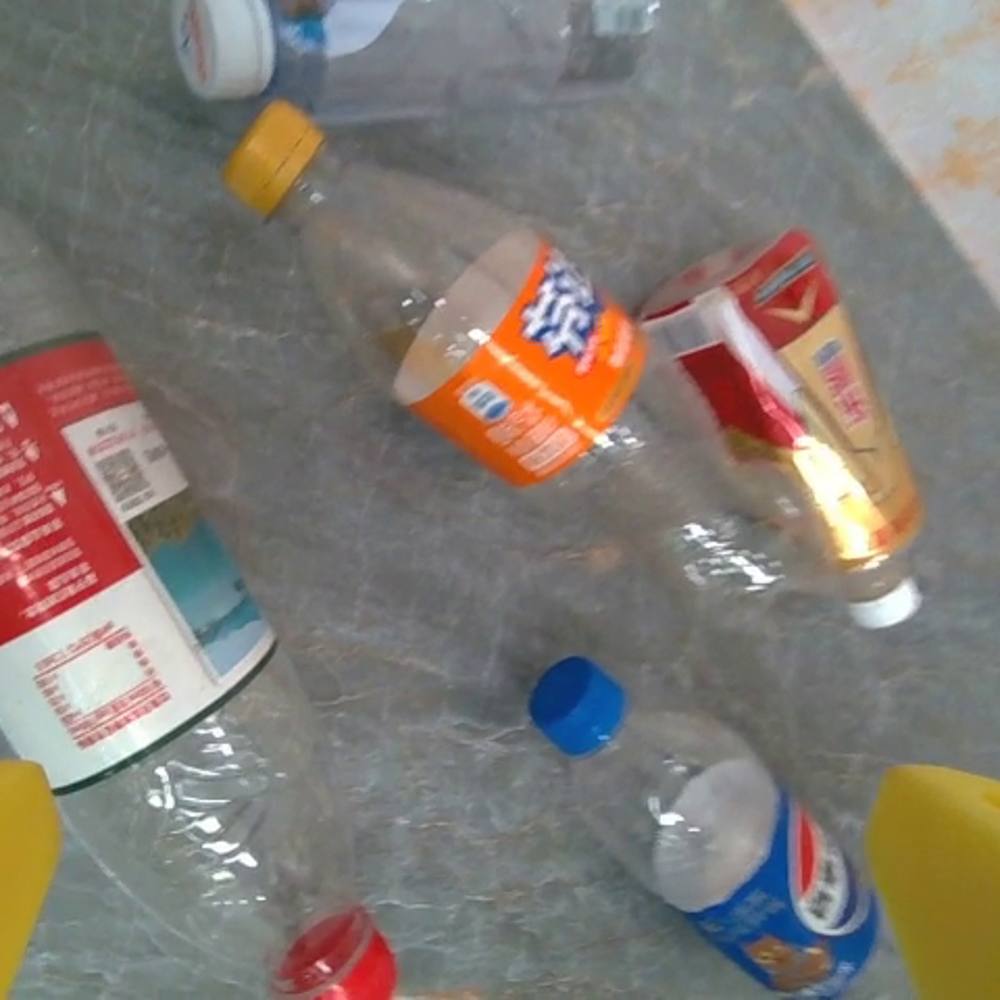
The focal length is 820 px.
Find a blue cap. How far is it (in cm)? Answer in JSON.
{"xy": [578, 703], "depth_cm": 27.0}
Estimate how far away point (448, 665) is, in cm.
29.2
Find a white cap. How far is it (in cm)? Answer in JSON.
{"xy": [221, 36], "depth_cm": 22.7}
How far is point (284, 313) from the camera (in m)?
0.27
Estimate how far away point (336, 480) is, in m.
0.28
